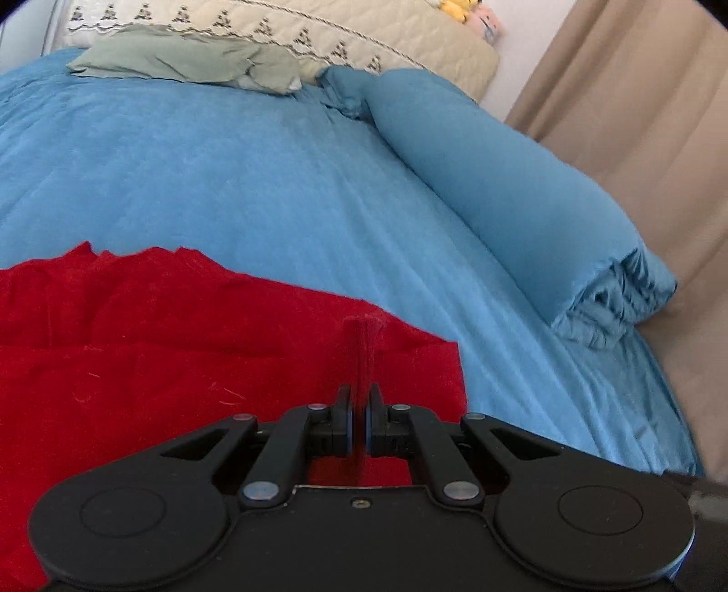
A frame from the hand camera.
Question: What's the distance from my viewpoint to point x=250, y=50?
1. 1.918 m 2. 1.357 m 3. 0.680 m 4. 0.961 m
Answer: 3. 0.680 m

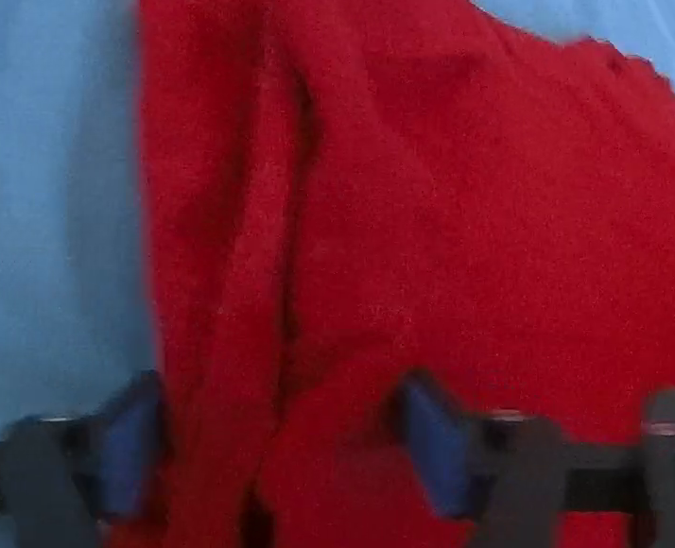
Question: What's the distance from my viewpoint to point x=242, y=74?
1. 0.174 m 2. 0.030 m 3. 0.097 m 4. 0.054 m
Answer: 1. 0.174 m

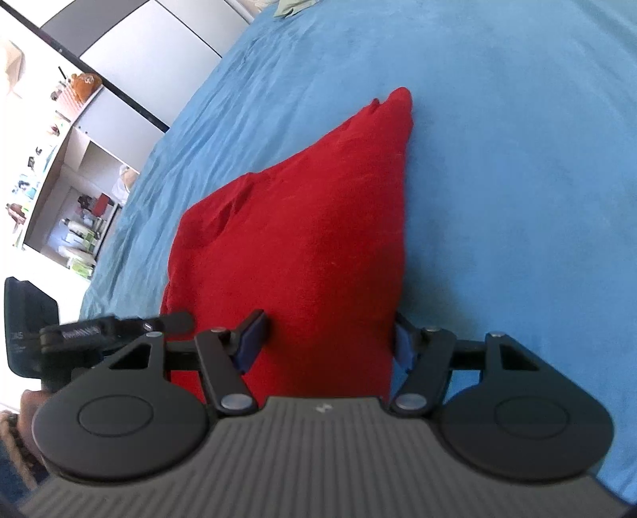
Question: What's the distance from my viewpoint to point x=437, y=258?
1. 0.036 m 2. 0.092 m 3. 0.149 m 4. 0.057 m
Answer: 3. 0.149 m

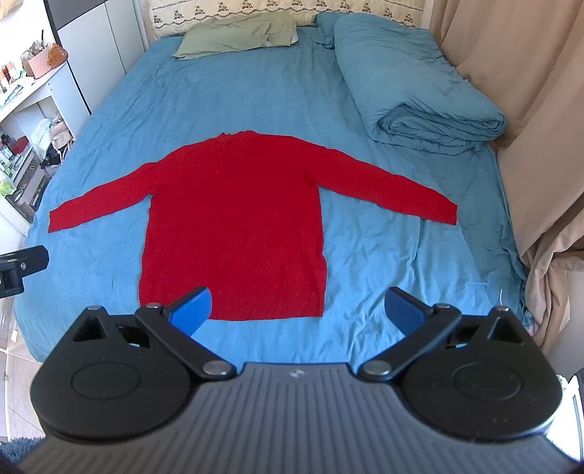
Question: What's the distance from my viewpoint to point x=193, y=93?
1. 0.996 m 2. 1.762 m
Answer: 1. 0.996 m

